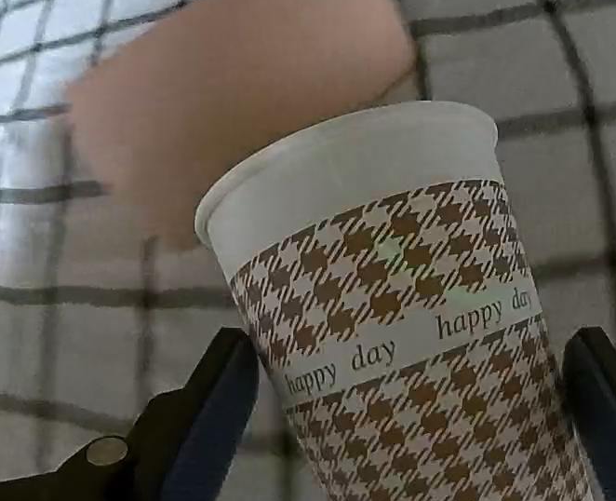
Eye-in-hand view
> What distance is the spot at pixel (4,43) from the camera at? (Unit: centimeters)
34.8 centimeters
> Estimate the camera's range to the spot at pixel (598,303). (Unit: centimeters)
15.8 centimeters
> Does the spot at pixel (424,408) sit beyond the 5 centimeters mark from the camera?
Yes
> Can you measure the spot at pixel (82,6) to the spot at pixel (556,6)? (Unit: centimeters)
27.9 centimeters
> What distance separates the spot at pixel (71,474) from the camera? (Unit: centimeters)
7.4 centimeters
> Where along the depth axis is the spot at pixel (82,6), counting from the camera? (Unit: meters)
0.319 meters
